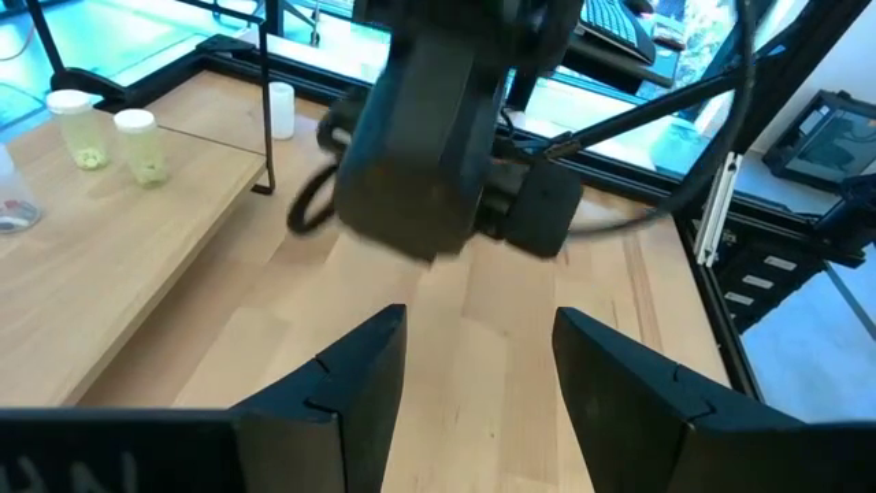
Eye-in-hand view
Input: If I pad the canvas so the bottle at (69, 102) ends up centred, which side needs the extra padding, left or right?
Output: left
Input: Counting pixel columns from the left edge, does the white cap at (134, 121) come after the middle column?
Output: no
